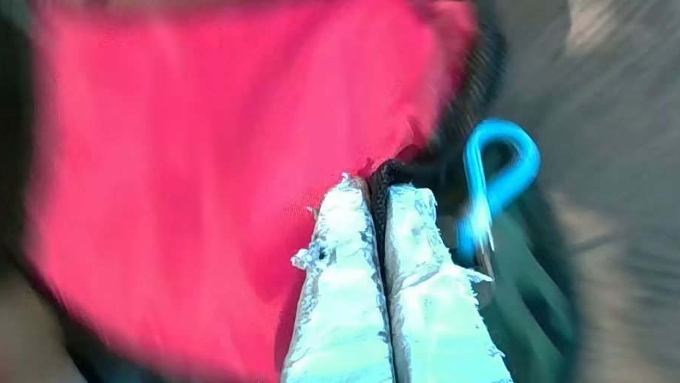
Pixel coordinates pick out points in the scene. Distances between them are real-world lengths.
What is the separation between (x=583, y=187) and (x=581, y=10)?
102mm

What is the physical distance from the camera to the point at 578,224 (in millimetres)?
306

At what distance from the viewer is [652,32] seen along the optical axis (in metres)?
0.25

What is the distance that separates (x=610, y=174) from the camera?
0.29 meters

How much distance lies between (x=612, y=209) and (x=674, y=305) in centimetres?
8.0

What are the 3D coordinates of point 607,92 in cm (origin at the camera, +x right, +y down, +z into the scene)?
(14.6, -5.4, 26.9)

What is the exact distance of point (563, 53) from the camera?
0.882ft

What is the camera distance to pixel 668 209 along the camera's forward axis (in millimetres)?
283

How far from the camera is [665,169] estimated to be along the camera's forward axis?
274mm

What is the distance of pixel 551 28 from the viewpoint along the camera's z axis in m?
0.27

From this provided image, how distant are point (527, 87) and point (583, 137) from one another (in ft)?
0.14

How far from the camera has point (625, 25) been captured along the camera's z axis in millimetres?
252

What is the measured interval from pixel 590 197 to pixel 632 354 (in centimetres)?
12.9

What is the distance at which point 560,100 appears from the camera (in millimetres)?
280

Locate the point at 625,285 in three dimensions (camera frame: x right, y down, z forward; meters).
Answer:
(0.187, 0.062, 0.313)

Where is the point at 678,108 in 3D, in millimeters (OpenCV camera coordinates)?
(179, -44, 258)
